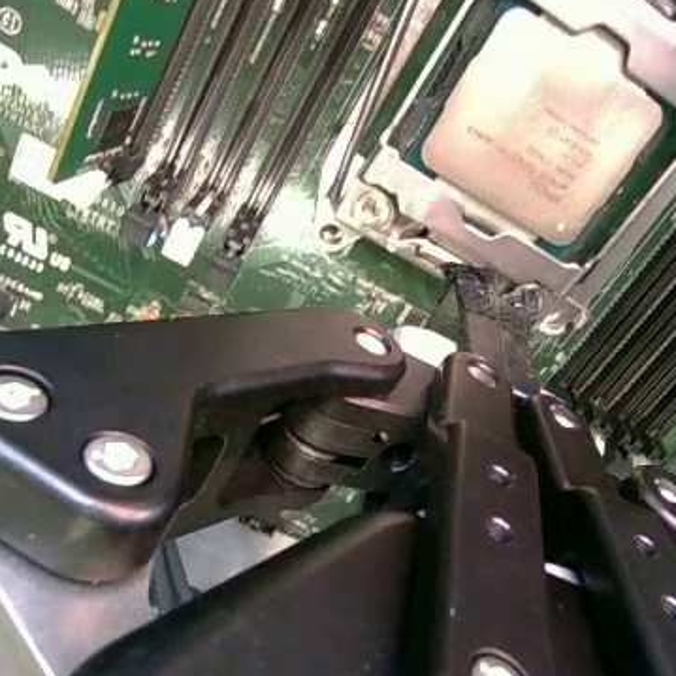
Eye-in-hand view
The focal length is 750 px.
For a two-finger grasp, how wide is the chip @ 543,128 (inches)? 1.7 inches
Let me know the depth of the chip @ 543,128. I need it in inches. 6.5 inches
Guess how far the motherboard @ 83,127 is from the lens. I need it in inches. 5.7 inches
